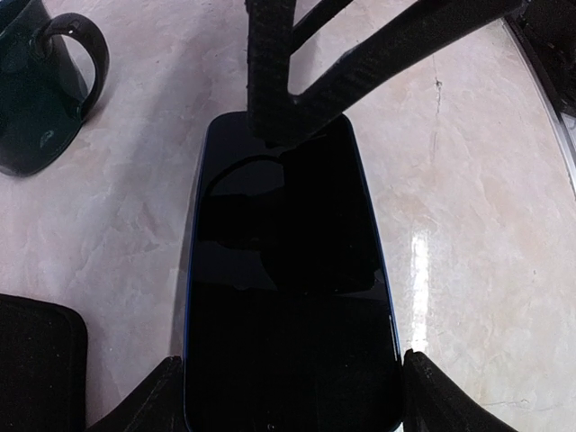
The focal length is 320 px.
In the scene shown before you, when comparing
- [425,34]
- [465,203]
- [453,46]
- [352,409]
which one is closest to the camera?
[425,34]

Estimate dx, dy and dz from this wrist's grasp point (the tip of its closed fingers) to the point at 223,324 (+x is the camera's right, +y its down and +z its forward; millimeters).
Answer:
(-23, -16, 4)

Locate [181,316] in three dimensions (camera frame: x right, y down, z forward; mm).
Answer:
(-44, 41, 122)

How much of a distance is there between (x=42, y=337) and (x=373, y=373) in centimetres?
14.5

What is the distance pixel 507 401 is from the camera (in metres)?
0.103

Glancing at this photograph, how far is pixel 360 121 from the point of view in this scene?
0.530 feet

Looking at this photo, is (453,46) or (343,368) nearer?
(343,368)

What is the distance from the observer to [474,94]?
0.571 feet

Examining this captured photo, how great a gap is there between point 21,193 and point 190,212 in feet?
0.390

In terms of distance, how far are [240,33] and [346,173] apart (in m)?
0.138

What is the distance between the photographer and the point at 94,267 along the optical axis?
12.9 centimetres

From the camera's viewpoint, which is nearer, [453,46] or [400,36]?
[400,36]

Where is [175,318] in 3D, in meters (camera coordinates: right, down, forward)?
(-0.047, 0.042, 0.121)

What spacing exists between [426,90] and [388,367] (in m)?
0.159

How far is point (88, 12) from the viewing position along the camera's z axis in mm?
228

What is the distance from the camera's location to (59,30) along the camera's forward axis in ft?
0.322

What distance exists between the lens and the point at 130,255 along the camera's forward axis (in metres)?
0.132

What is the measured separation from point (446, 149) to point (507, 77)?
109 mm

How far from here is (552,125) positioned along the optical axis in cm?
16.8

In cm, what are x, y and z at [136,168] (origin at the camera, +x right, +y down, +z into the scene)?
(-7.9, -2.5, 15.0)

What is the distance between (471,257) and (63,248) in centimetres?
19.9

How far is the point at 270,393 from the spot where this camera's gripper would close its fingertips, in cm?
1.1

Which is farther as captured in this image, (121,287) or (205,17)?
(205,17)

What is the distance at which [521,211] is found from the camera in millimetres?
141

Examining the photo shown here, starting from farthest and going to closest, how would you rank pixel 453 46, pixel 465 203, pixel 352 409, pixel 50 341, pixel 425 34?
pixel 453 46 > pixel 465 203 > pixel 50 341 > pixel 352 409 > pixel 425 34

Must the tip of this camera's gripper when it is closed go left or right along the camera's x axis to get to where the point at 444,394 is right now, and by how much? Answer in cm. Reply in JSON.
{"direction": "right", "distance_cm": 3.8}

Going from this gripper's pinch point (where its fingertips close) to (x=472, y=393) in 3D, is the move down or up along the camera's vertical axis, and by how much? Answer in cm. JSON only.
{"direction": "down", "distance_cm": 2.6}
